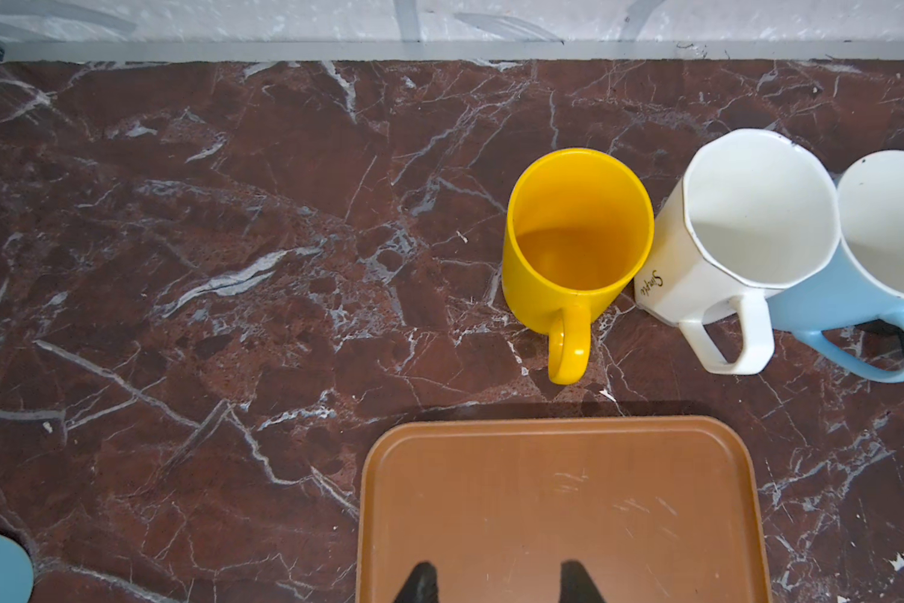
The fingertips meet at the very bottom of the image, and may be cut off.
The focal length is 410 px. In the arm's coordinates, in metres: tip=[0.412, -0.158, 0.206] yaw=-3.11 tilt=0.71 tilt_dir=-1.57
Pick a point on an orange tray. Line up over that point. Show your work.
Orange tray: pixel (495, 500)
Where the gripper would land: (486, 506)
Offset right in the image ≈ 0.006 m
Offset up in the image ≈ 0.004 m
Image right, in the arm's axes = (cos(yaw), sin(yaw)) = (cos(-3.11), sin(-3.11)) = (-1.000, -0.032)
Image up, in the arm's axes = (-sin(yaw), cos(yaw)) = (0.032, -1.000)
Move = offset right × image right + offset up × image up = 0.006 × (-1.000, -0.032) + 0.004 × (0.032, -1.000) = (-0.006, -0.004) m
New position = tip + move = (0.412, -0.158) + (-0.006, -0.004) = (0.406, -0.162) m
Length of the move = √((-0.006)² + (-0.004)²) = 0.007 m
Lined up already (within 0.02 m)? 0.007 < 0.02, so yes
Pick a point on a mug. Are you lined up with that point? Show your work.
Mug: pixel (747, 219)
Where the gripper would land: (486, 506)
Offset right in the image ≈ 0.163 m
Offset up in the image ≈ 0.165 m
Image right, in the arm's axes = (cos(yaw), sin(yaw)) = (cos(-3.11), sin(-3.11)) = (-1.000, -0.032)
Image up, in the arm's axes = (-sin(yaw), cos(yaw)) = (0.032, -1.000)
Move = offset right × image right + offset up × image up = 0.163 × (-1.000, -0.032) + 0.165 × (0.032, -1.000) = (-0.158, -0.170) m
New position = tip + move = (0.412, -0.158) + (-0.158, -0.170) = (0.254, -0.328) m
Length of the move = √((-0.158)² + (-0.170)²) = 0.232 m
Lined up (within 0.02 m)? 0.232 ≥ 0.02, so no
